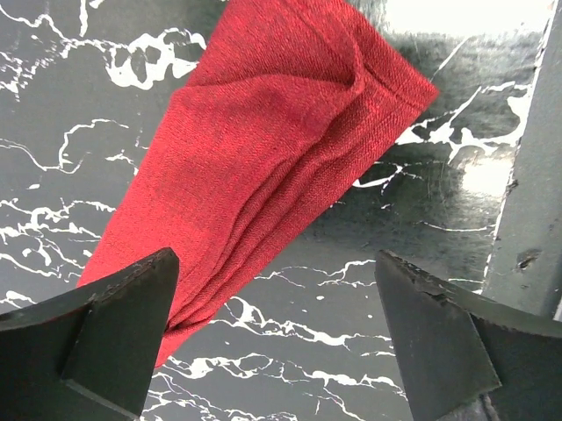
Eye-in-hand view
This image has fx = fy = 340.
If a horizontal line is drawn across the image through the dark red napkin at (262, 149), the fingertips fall below it.
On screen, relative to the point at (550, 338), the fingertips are higher.
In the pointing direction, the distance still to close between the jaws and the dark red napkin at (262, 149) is 4.0 centimetres.
